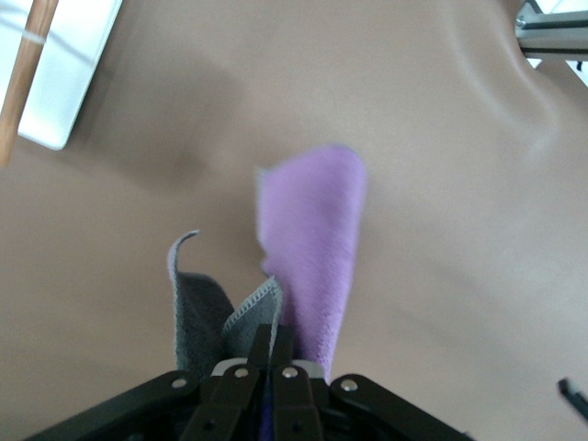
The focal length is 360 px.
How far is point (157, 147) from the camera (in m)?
0.435
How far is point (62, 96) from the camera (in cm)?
38.5
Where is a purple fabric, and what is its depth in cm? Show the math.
Position in the image: (310, 197)
Edges: (265, 251), (354, 264)
Size in pixels = √((354 − 265)² + (264 − 251)²) = 90 px
Physical size ≈ 6.5 cm
Depth = focal length × physical size ÷ size in pixels = 360 × 6.5 ÷ 90 = 26.0 cm
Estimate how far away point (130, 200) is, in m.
0.456
